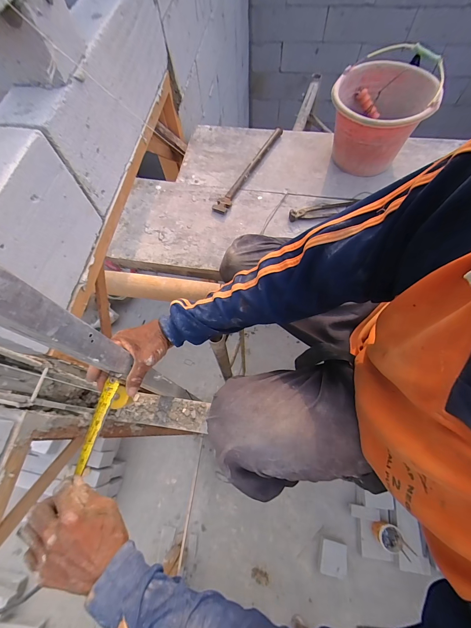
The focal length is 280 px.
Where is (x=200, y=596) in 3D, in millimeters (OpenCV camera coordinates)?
(-39, 308, 303)

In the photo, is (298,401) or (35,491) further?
(35,491)

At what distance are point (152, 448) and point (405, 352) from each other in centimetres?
269.1

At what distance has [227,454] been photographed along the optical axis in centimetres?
34.5

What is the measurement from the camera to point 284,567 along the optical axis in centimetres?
218.2

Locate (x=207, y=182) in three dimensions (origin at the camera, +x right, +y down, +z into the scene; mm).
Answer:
(-91, -428, 906)

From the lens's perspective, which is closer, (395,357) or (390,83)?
(395,357)

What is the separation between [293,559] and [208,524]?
2.347 ft

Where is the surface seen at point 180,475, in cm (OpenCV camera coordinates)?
(-49.2, 143.3, 248.1)

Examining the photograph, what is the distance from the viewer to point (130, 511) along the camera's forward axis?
2.303 m

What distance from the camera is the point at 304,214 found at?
2.678ft

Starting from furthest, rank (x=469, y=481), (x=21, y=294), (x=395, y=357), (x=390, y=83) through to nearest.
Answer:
(x=390, y=83) > (x=395, y=357) > (x=21, y=294) > (x=469, y=481)

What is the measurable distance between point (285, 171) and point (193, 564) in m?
2.737

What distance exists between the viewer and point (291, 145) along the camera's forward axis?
987 millimetres

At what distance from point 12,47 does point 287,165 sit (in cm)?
73.2

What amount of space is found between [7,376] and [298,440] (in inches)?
19.02

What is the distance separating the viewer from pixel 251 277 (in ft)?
1.415

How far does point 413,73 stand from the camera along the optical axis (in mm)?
788

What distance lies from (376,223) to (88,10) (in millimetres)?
741

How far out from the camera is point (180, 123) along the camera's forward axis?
0.994 metres

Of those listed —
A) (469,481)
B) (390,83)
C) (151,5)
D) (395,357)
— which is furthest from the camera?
(390,83)

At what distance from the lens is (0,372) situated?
1.499 ft
